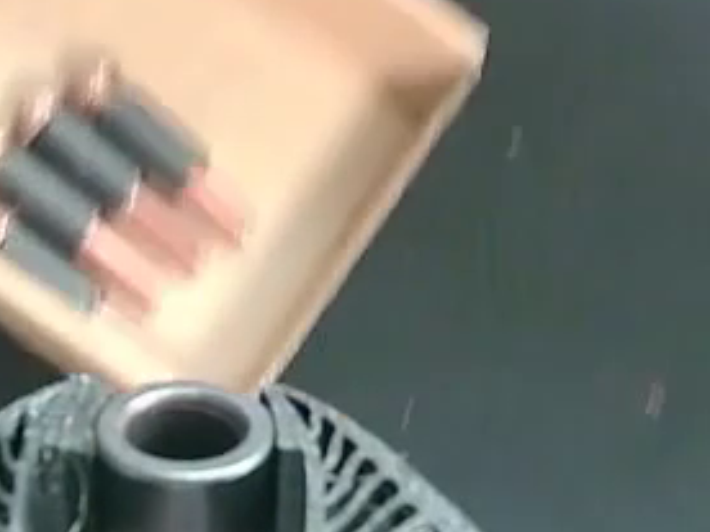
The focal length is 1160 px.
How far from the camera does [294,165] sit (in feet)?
1.27

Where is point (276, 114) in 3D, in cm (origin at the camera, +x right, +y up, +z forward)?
(-2.6, 5.1, 39.1)

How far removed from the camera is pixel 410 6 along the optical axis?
14.66 inches

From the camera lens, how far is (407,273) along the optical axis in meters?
0.39

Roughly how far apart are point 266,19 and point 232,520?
0.30 meters

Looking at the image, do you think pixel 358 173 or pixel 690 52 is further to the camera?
pixel 690 52

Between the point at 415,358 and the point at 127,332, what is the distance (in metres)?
0.10

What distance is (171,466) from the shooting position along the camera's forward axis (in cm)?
11.6

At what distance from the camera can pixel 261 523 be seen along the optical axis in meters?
0.12

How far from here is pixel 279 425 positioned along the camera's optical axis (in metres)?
0.12

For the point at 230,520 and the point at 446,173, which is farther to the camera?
the point at 446,173

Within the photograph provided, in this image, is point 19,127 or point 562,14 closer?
point 19,127

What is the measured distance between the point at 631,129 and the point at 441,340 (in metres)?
0.11

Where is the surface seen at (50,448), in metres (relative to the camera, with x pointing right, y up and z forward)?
(-0.031, -0.019, 0.116)

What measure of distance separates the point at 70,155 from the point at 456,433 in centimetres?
15.2

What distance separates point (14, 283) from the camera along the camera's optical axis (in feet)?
1.07

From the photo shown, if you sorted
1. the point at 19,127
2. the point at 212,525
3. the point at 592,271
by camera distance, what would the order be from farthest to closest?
the point at 592,271, the point at 19,127, the point at 212,525

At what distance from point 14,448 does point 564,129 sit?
1.085 feet

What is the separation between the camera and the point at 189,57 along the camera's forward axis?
0.39 meters

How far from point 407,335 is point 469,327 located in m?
0.02

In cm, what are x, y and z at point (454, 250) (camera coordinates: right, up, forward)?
(3.3, 0.5, 39.7)

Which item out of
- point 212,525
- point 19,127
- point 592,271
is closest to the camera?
point 212,525

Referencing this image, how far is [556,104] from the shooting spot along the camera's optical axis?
42.5 centimetres
